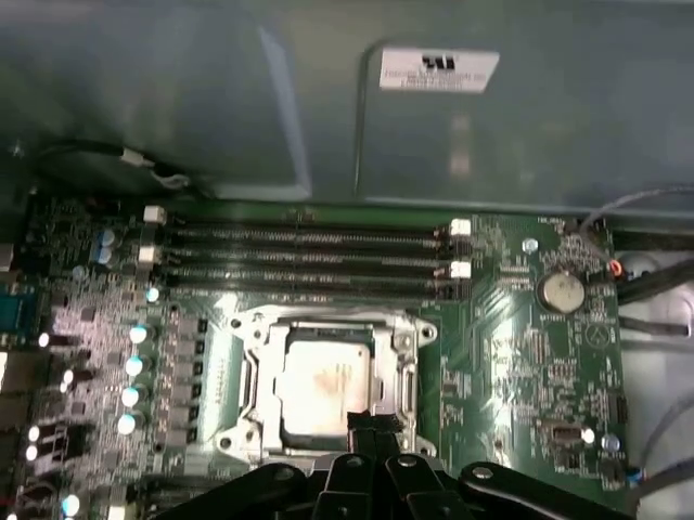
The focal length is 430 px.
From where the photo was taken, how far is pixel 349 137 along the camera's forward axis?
155mm

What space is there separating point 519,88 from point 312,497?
12.2cm

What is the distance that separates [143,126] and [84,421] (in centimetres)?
14.4

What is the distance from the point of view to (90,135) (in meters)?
0.167

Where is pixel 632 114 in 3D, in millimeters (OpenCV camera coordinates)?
(87, -46, 130)

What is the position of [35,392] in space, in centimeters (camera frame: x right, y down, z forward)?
(-15.1, 6.1, 20.5)

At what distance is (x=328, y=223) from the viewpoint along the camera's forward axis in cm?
22.0

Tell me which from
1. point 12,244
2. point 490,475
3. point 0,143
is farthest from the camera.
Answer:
point 12,244

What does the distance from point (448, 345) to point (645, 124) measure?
0.122m

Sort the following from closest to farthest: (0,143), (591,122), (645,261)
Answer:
(591,122)
(0,143)
(645,261)

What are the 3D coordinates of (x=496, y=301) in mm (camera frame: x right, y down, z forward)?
(75, 18, 214)

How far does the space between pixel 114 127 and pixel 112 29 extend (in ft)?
0.195

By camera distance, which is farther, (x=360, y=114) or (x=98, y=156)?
(x=98, y=156)

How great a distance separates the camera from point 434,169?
0.590ft

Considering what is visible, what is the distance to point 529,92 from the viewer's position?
122 millimetres

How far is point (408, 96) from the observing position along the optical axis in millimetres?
128

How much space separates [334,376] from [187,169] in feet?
0.387

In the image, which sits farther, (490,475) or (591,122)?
(591,122)

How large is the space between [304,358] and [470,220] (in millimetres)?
109

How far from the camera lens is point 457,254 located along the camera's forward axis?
0.203 m

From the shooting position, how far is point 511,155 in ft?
0.534

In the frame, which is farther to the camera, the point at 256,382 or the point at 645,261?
the point at 645,261

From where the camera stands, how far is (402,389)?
0.200 m
